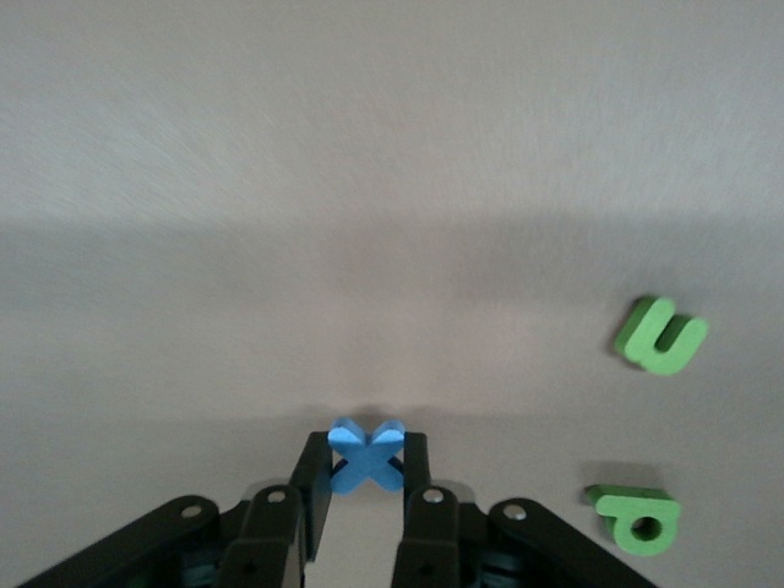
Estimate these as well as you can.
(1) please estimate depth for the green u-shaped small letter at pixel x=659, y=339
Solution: Approximately 17.0 cm
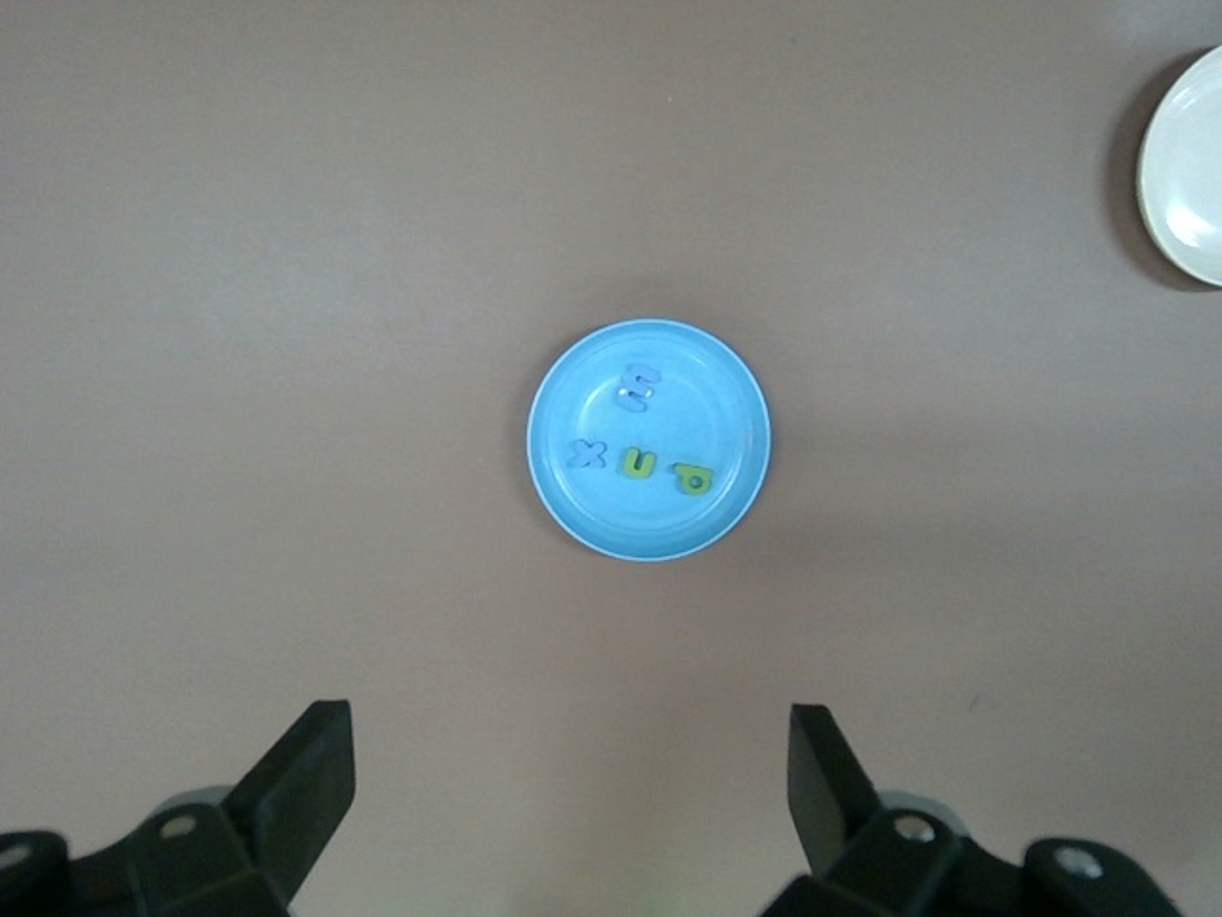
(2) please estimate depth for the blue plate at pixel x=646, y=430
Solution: Approximately 62.7 cm
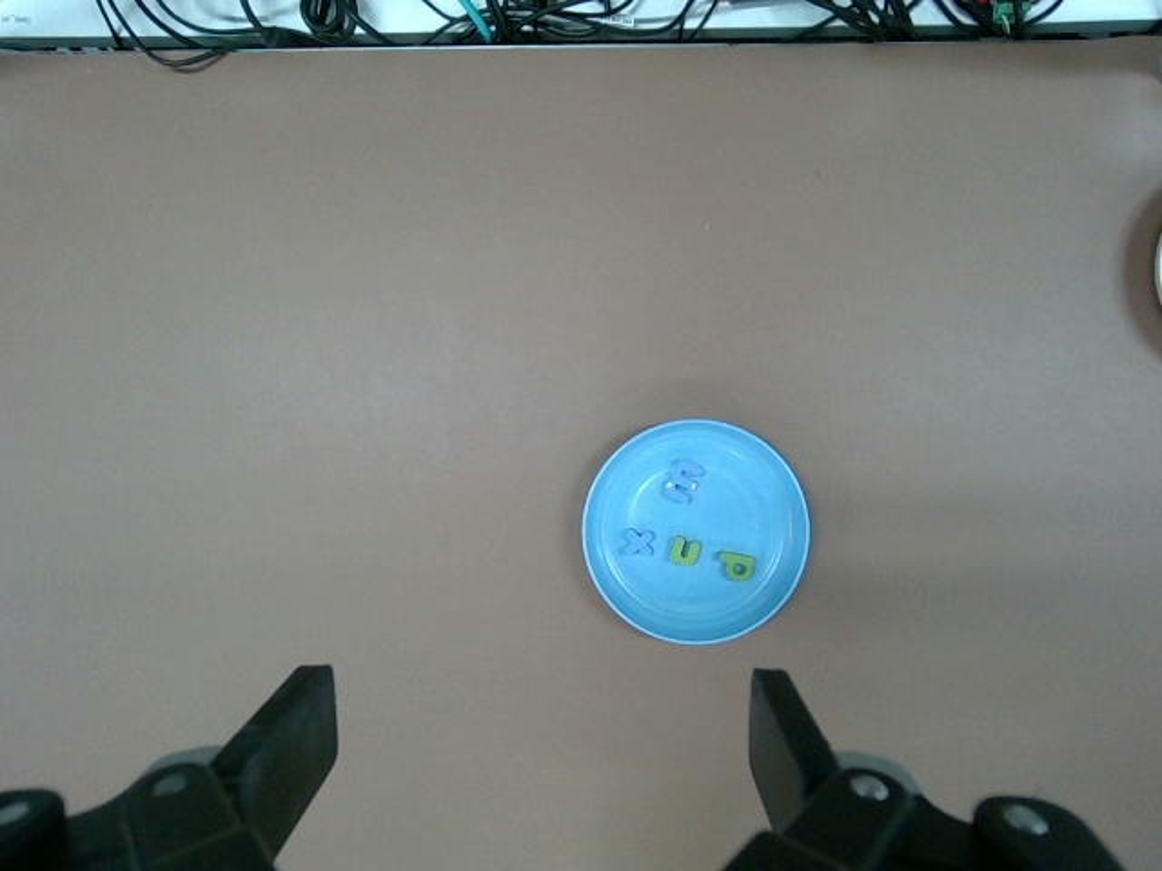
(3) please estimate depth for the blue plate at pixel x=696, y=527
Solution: Approximately 64.3 cm
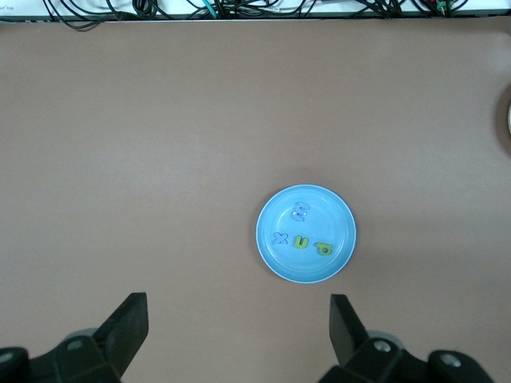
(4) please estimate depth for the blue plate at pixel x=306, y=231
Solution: Approximately 64.3 cm
